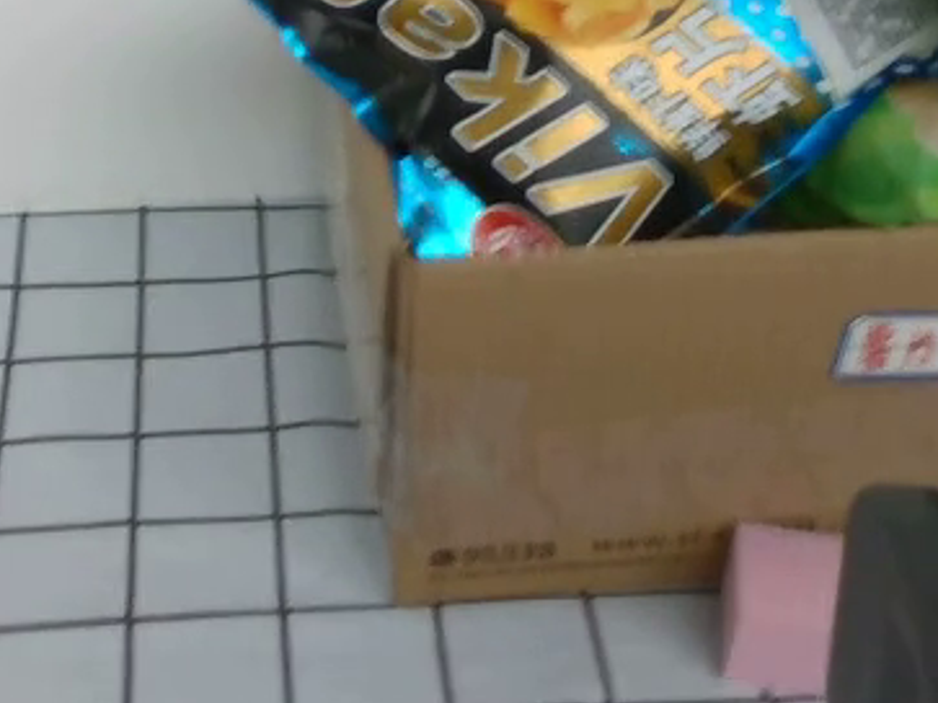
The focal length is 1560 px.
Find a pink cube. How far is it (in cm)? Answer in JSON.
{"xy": [781, 600], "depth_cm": 46.5}
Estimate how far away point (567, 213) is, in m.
0.45
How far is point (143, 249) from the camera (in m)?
0.64
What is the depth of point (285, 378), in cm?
58.4
